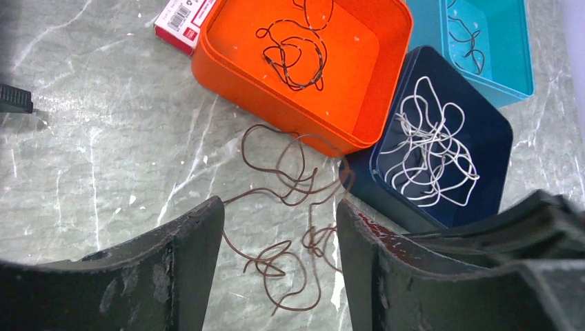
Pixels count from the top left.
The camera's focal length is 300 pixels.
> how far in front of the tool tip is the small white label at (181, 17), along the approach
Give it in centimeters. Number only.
18.6
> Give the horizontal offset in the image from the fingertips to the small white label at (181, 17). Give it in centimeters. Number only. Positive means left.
9.3
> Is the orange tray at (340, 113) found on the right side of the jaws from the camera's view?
Yes.
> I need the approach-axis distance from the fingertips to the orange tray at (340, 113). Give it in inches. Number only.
7.1
